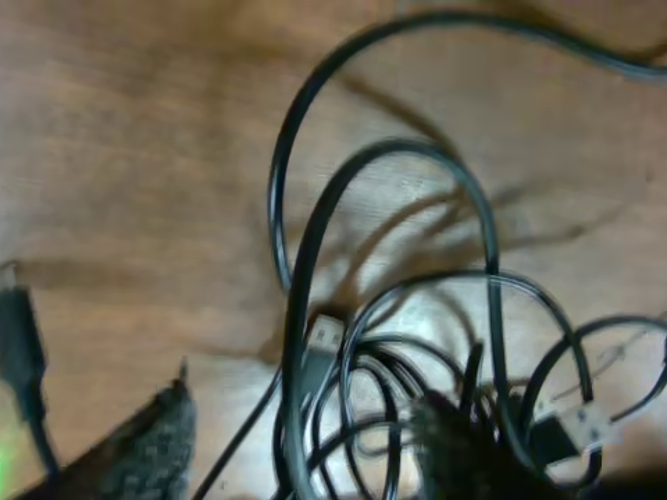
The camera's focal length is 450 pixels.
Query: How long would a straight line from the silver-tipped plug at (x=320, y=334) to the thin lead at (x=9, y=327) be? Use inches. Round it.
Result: roughly 4 in
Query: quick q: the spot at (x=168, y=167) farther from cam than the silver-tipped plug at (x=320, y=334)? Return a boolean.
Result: false
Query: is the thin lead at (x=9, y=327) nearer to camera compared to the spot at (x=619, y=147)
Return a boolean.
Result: true
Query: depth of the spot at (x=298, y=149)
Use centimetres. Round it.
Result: That's 12 cm.
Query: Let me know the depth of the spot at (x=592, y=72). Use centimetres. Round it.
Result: Looks like 13 cm.
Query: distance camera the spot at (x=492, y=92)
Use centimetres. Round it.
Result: It's about 12 cm away.
